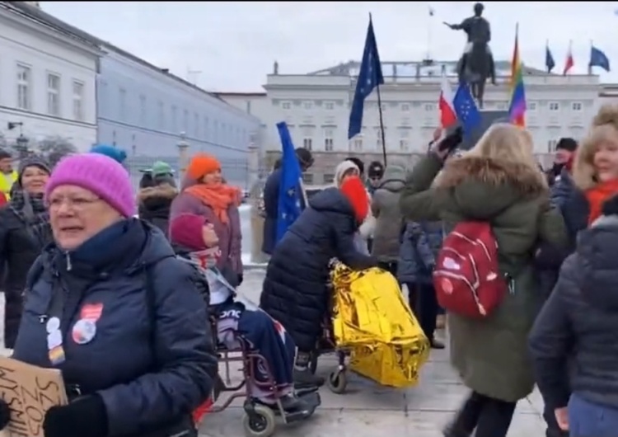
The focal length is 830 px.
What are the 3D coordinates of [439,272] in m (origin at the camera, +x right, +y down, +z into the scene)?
(0.53, 0.22, 3.37)

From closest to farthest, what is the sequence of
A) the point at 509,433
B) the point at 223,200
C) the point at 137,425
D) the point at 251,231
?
the point at 137,425 → the point at 509,433 → the point at 223,200 → the point at 251,231

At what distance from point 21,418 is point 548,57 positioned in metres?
30.9

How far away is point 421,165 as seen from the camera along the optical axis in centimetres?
379

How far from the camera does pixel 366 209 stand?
551 centimetres

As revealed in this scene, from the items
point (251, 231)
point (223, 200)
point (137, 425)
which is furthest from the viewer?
point (251, 231)

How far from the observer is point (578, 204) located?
10.7ft

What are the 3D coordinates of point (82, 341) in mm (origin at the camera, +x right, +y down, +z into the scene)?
(-543, 296, 1985)

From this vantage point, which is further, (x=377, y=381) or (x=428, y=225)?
(x=428, y=225)

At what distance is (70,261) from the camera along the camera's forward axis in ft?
6.66

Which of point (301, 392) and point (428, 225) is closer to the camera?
point (301, 392)

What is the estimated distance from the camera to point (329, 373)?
6.10 metres

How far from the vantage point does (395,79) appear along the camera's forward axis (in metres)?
30.6

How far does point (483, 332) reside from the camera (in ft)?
11.1

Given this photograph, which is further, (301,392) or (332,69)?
(332,69)

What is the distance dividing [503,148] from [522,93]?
28.9 feet

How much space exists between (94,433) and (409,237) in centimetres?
515

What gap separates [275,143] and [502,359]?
3094 centimetres

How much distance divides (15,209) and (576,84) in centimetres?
3188

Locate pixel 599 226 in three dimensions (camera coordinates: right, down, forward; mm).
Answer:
(742, 20, 2113)

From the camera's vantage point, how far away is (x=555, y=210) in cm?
337

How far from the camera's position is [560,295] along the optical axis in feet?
7.32

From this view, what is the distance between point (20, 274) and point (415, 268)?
3.24 meters
